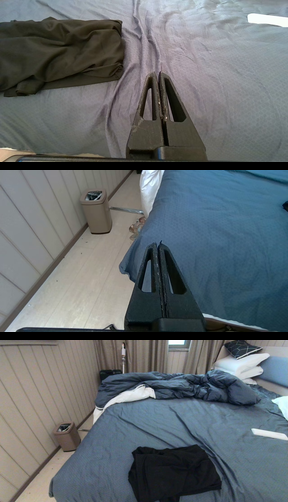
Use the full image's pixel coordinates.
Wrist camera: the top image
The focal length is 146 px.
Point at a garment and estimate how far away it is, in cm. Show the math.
Pixel: (58, 49)
Edges: (58, 19), (64, 87)
Span in the image = √((64 - 58)² + (87 - 19)²) = 68 px
Actual span ≈ 15.5 cm
Depth = focal length × actual span / span in the image = 146 × 15.5 / 68 = 33.3 cm
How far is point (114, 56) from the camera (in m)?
0.31
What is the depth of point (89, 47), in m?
0.31
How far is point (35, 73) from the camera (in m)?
0.29
